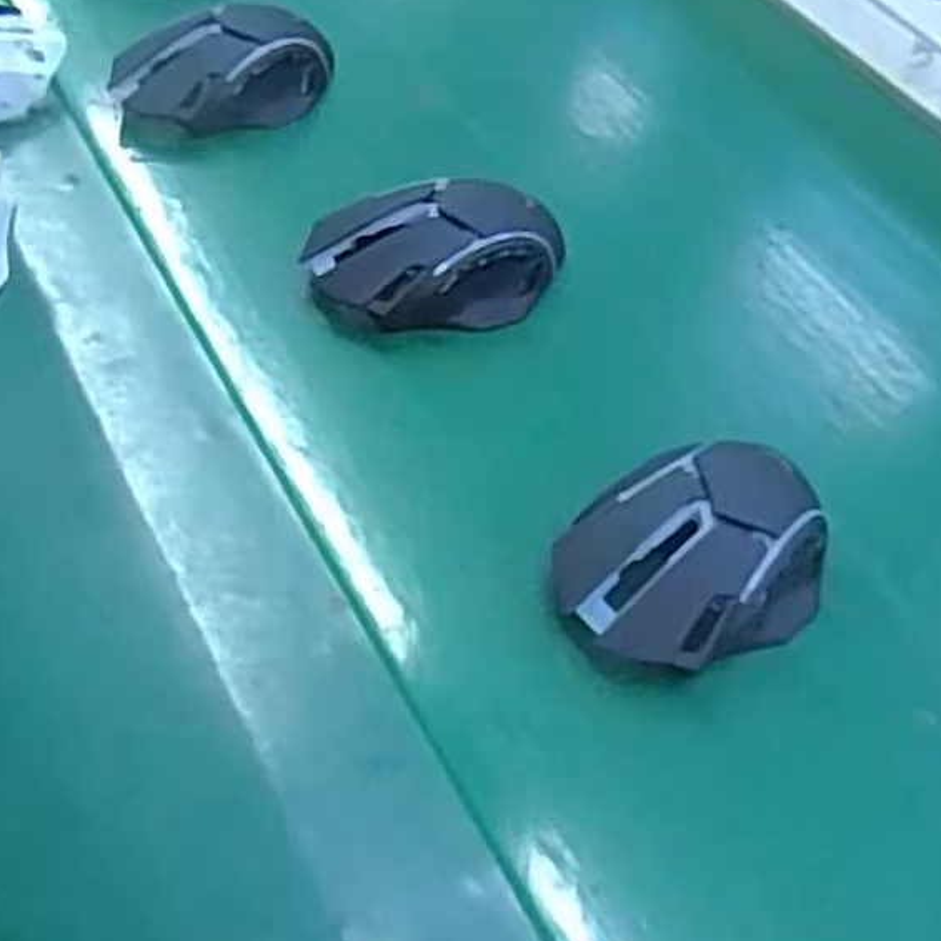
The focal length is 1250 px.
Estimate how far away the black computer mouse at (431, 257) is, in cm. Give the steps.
Opposite edges: (299, 260), (564, 253)
Physical size ~ 11.2 cm
Size in pixels = sqrt((564 - 299)**2 + (260 - 253)**2) = 265 px
Depth = focal length * physical size / size in pixels = 1250 * 11.2 / 265 = 52.8 cm
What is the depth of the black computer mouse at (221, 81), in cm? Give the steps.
Opposite edges: (107, 88), (333, 55)
Physical size ~ 11.0 cm
Size in pixels = sqrt((333 - 107)**2 + (88 - 55)**2) = 228 px
Depth = focal length * physical size / size in pixels = 1250 * 11.0 / 228 = 60.3 cm
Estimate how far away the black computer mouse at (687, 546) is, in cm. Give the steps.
Opposite edges: (550, 559), (827, 559)
Physical size ~ 9.6 cm
Size in pixels = 827 - 550 = 277 px
Depth = focal length * physical size / size in pixels = 1250 * 9.6 / 277 = 43.3 cm
